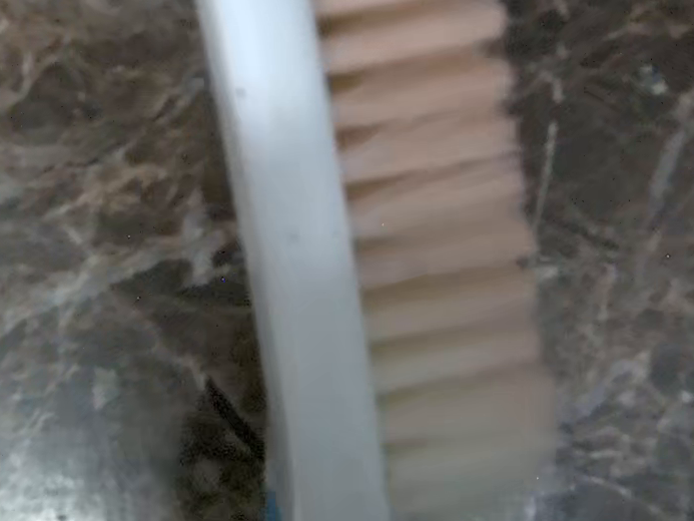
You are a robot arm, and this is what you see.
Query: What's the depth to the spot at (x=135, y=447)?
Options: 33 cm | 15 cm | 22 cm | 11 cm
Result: 11 cm
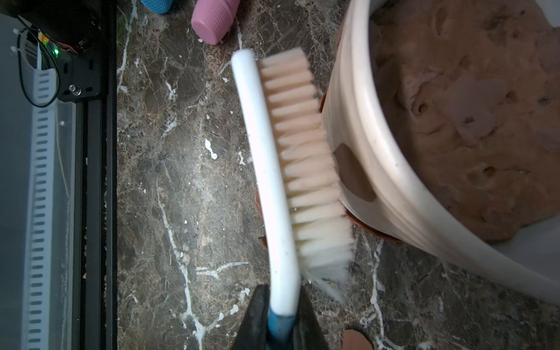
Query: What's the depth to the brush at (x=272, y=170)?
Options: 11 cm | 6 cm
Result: 6 cm
